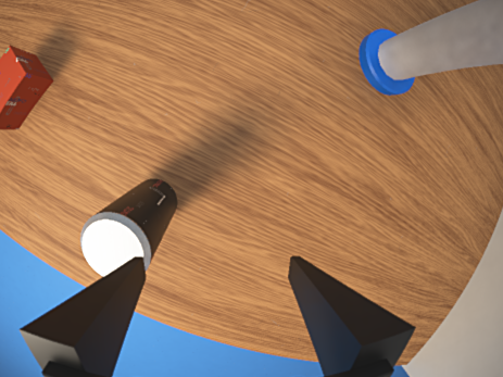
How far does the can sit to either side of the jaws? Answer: left by 0.055 m
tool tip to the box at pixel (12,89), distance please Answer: 0.286 m
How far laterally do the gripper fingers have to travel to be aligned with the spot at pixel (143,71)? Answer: left by 0.083 m
